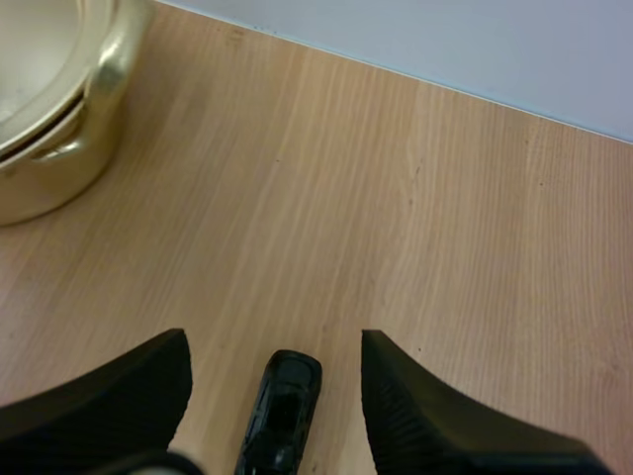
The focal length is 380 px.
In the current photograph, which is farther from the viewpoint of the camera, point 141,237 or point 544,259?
point 544,259

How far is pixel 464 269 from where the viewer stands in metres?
0.225

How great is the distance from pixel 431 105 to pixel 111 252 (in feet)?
0.728

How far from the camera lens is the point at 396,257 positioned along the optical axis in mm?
223

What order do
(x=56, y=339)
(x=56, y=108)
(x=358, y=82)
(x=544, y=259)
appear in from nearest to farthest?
(x=56, y=108) < (x=56, y=339) < (x=544, y=259) < (x=358, y=82)

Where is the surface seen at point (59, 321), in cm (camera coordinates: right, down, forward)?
(-12.9, 4.0, 19.0)

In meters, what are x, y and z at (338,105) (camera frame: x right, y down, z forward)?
(0.013, -0.090, 0.254)

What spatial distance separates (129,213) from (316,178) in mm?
109

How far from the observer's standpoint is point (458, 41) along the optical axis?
23.7 cm

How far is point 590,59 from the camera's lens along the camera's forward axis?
22.6 centimetres

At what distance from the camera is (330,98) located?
10.03 inches

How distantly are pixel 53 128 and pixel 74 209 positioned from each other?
0.070m

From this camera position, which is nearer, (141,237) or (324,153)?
(141,237)

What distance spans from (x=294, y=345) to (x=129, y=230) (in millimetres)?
110

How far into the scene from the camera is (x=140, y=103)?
0.237 metres

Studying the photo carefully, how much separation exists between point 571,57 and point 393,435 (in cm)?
24.9

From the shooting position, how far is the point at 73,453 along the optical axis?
6.9cm

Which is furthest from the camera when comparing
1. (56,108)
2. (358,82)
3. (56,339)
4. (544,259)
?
(358,82)

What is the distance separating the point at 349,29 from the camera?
0.250 m

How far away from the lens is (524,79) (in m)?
0.250

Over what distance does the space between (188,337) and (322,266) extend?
0.080 meters

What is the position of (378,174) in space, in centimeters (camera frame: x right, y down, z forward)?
(3.7, -4.2, 24.0)
